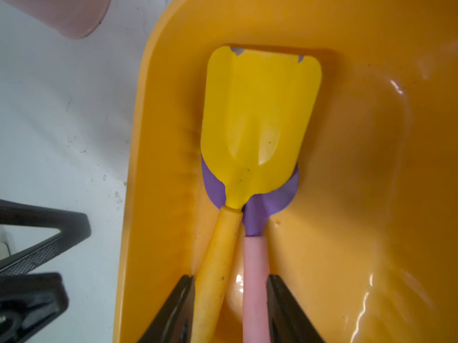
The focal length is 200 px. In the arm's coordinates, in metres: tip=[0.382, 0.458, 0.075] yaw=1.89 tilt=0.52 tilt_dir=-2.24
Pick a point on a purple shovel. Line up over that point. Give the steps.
Purple shovel: pixel (264, 205)
Spot straight below the gripper: (244, 251)
Gap right in the image ≈ 0.013 m
Gap up in the image ≈ 0.029 m
Image right, in the arm's axes = (cos(yaw), sin(yaw)) = (cos(1.89), sin(1.89)) = (-0.314, 0.949)
Image up, in the arm's axes = (-sin(yaw), cos(yaw)) = (-0.949, -0.314)
Move = gap right · image right + gap up · image up = 0.013 · (-0.314, 0.949) + 0.029 · (-0.949, -0.314) = (-0.032, 0.003) m
New position = tip + move = (0.382, 0.458) + (-0.032, 0.003) = (0.350, 0.461) m
Length of the move = √((-0.032)² + 0.003²) = 0.032 m
Lined up before the move (within 0.02 m)? 0.032 ≥ 0.02, so no
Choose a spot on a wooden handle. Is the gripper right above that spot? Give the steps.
Wooden handle: pixel (212, 278)
Spot straight below the gripper: (244, 251)
Gap right in the image ≈ -0.020 m
Gap up in the image ≈ -0.016 m
Image right, in the arm's axes = (cos(yaw), sin(yaw)) = (cos(1.89), sin(1.89)) = (-0.314, 0.949)
Image up, in the arm's axes = (-sin(yaw), cos(yaw)) = (-0.949, -0.314)
Move = gap right · image right + gap up · image up = -0.020 · (-0.314, 0.949) + (-0.016) · (-0.949, -0.314) = (0.021, -0.014) m
New position = tip + move = (0.382, 0.458) + (0.021, -0.014) = (0.403, 0.444) m
Length of the move = √(0.021² + (-0.014)²) = 0.025 m
Lined up (within 0.02 m)? 0.025 ≥ 0.02, so no
